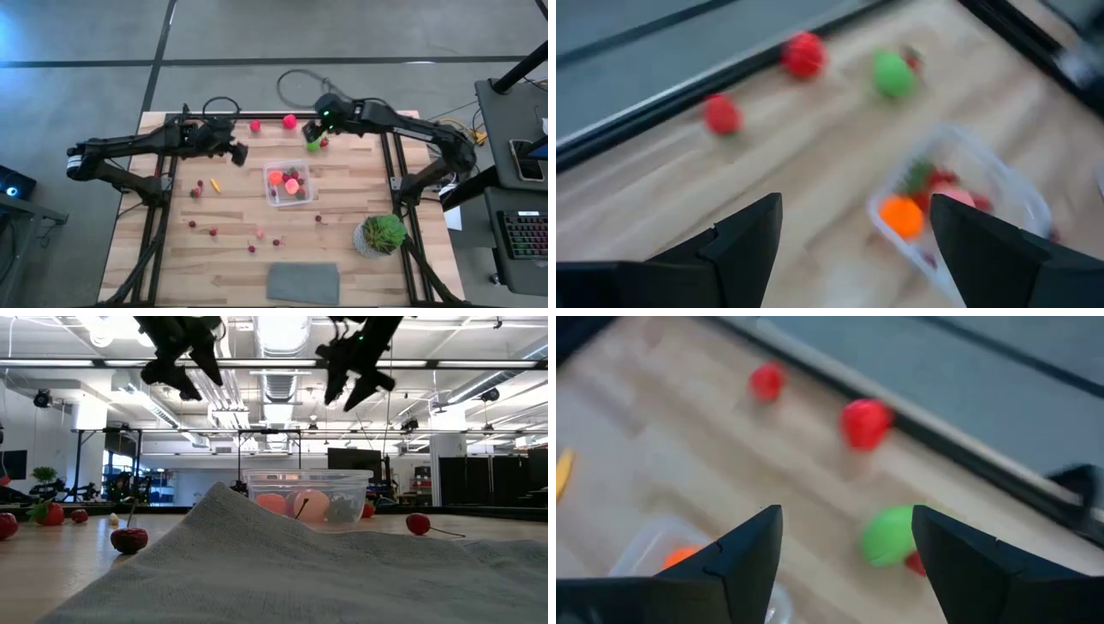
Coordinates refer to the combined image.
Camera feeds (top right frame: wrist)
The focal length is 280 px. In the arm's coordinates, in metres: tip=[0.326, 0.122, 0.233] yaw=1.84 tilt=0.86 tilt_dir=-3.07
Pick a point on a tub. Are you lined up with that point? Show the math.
Tub: pixel (1007, 198)
Spot straight below the gripper: (797, 269)
Offset right in the image ≈ 0.296 m
Offset up in the image ≈ 0.098 m
Image right, in the arm's axes = (cos(yaw), sin(yaw)) = (cos(1.84), sin(1.84)) = (-0.266, 0.964)
Image up, in the arm's axes = (-sin(yaw), cos(yaw)) = (-0.964, -0.266)
Move = offset right × image right + offset up × image up = 0.296 × (-0.266, 0.964) + 0.098 × (-0.964, -0.266) = (-0.173, 0.259) m
Goal = tip + move = (0.326, 0.122) + (-0.173, 0.259) = (0.153, 0.381) m
Length of the move = √((-0.173)² + 0.259²) = 0.311 m
Lined up (within 0.02 m)? 0.311 ≥ 0.02, so no
